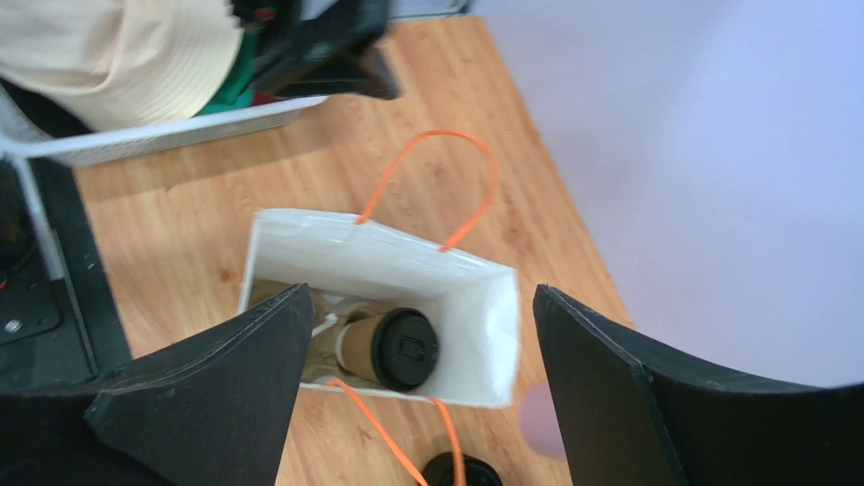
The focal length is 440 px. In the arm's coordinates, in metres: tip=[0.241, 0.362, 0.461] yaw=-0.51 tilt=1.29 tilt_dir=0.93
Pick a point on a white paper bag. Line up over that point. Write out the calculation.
White paper bag: at (356, 248)
Where the gripper would land: (283, 378)
Offset right in the image ≈ 0.029 m
Offset up in the image ≈ 0.098 m
Image right, in the arm's axes = (cos(yaw), sin(yaw)) = (cos(-0.51), sin(-0.51)) = (0.873, -0.488)
Image up, in the arm's axes = (-sin(yaw), cos(yaw)) = (0.488, 0.873)
Move = offset right * image right + offset up * image up = 0.029 * (0.873, -0.488) + 0.098 * (0.488, 0.873) = (0.073, 0.071) m
Target = tip + move = (0.241, 0.362) + (0.073, 0.071) = (0.314, 0.433) m
Distance to move = sqrt(0.073^2 + 0.071^2) = 0.102 m
Lined up to begin with (within 0.02 m)? 0.102 >= 0.02, so no
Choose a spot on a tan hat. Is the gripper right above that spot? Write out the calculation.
Tan hat: at (122, 51)
Where the gripper would land: (283, 378)
Offset right in the image ≈ -0.199 m
Offset up in the image ≈ 0.282 m
Image right, in the arm's axes = (cos(yaw), sin(yaw)) = (cos(-0.51), sin(-0.51)) = (0.873, -0.488)
Image up, in the arm's axes = (-sin(yaw), cos(yaw)) = (0.488, 0.873)
Move = offset right * image right + offset up * image up = -0.199 * (0.873, -0.488) + 0.282 * (0.488, 0.873) = (-0.036, 0.343) m
Target = tip + move = (0.241, 0.362) + (-0.036, 0.343) = (0.205, 0.705) m
Distance to move = sqrt((-0.036)^2 + 0.343^2) = 0.345 m
Lined up (within 0.02 m)? 0.345 >= 0.02, so no
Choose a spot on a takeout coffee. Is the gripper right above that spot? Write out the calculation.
Takeout coffee: at (391, 349)
Where the gripper would land: (283, 378)
Offset right in the image ≈ 0.089 m
Offset up in the image ≈ 0.023 m
Image right, in the arm's axes = (cos(yaw), sin(yaw)) = (cos(-0.51), sin(-0.51)) = (0.873, -0.488)
Image up, in the arm's axes = (-sin(yaw), cos(yaw)) = (0.488, 0.873)
Move = offset right * image right + offset up * image up = 0.089 * (0.873, -0.488) + 0.023 * (0.488, 0.873) = (0.089, -0.023) m
Target = tip + move = (0.241, 0.362) + (0.089, -0.023) = (0.330, 0.339) m
Distance to move = sqrt(0.089^2 + (-0.023)^2) = 0.092 m
Lined up (within 0.02 m)? 0.092 >= 0.02, so no
